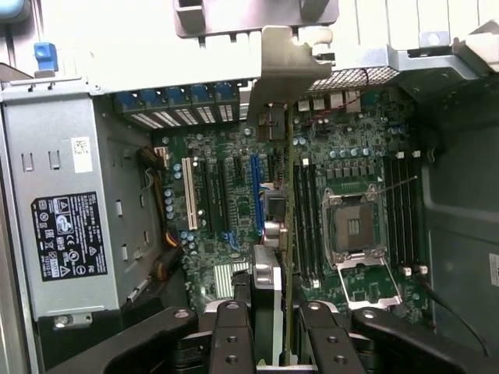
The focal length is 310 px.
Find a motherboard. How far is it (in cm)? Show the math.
Position in the image: (355, 188)
Edges: (175, 226), (421, 204)
Size in pixels = sqrt((421 - 175)^2 + (226 - 204)^2) = 247 px
Real size ≈ 31.0 cm
Distance from the camera = focal length * real size / size in pixels = 310 * 31.0 / 247 = 38.9 cm
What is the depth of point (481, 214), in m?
0.296
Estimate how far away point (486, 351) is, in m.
0.306
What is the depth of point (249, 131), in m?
0.375
